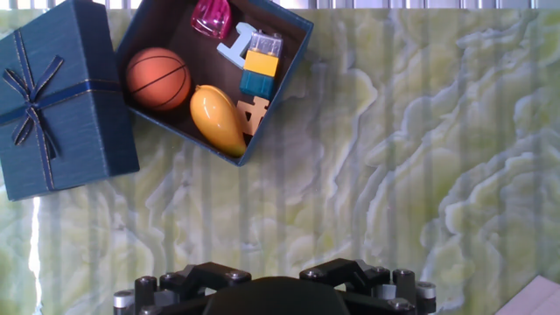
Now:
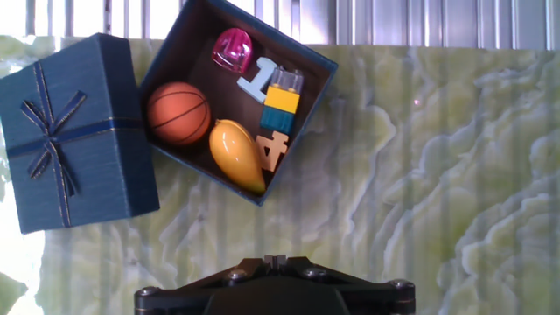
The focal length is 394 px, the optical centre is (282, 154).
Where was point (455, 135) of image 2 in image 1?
[437, 96]
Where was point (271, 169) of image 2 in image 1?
[252, 133]
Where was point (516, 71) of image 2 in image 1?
[499, 30]
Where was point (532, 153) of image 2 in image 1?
[516, 112]
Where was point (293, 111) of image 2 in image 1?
[272, 74]
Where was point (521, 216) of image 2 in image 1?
[505, 175]
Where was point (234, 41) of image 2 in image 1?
[212, 7]
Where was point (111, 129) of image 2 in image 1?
[88, 90]
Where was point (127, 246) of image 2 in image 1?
[114, 212]
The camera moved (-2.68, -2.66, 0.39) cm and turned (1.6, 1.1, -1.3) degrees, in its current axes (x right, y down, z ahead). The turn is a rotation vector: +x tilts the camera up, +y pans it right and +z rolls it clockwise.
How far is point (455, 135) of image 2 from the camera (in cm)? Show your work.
Match in image 1: (437, 96)
Lens distortion: small
Without the rotation = (437, 96) rotated by (-1.6, -1.1, 1.3) degrees = (429, 111)
Disparity in x = 429 - 455 = -26 px
Pixels from centre = 429 - 282 = 147 px
Depth = (focal length * move right - pixels from centre * move ahead) / disparity = (394 * (-2.68) - 147 * 0.39) / (-26) = (-1055.92 - 57.33) / (-26) = -1113.25 / (-26) = 42.8 cm
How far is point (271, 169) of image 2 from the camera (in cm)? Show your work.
Match in image 1: (252, 133)
Lens distortion: small
Without the rotation = (252, 133) rotated by (-1.6, -1.1, 1.3) degrees = (245, 143)
Disparity in x = 245 - 271 = -26 px
Pixels from centre = 245 - 282 = -37 px
Depth = (focal length * move right - pixels from centre * move ahead) / disparity = (394 * (-2.68) - (-37) * 0.39) / (-26) = (-1055.92 - (-14.43)) / (-26) = -1041.49 / (-26) = 40.1 cm
